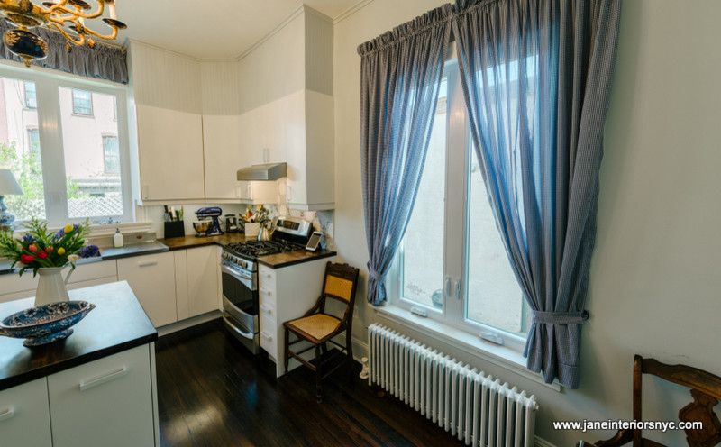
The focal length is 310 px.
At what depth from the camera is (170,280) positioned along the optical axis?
313 cm

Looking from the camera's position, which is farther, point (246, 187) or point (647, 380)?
point (246, 187)

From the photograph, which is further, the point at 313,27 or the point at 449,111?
the point at 313,27

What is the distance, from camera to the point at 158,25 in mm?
2768

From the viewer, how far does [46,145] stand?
9.71ft

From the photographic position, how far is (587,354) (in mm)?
1528

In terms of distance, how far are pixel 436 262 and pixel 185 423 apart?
80.1 inches

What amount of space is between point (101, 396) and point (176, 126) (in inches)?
114

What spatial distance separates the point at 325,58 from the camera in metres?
2.70

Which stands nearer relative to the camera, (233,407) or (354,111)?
(233,407)

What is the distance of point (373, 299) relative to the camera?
8.17ft

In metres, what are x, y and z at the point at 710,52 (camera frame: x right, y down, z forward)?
(1.34, -0.65, 1.18)

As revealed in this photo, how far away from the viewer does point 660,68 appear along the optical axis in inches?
50.4

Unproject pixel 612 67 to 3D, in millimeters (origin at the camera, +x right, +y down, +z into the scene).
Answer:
(1071, -665, 1312)

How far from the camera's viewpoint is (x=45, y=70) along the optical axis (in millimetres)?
2881

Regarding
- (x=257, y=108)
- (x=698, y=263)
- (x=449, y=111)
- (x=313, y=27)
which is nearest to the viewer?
(x=698, y=263)

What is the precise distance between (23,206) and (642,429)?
4.75 metres

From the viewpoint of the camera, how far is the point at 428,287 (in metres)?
2.35

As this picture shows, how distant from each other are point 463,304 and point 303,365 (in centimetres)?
152

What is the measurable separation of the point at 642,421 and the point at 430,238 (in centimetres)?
141

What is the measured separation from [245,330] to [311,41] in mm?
2607

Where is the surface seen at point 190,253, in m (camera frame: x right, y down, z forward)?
(-1.79, 0.32, 3.25)

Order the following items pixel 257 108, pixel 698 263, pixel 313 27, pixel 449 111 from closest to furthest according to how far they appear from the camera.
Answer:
pixel 698 263, pixel 449 111, pixel 313 27, pixel 257 108
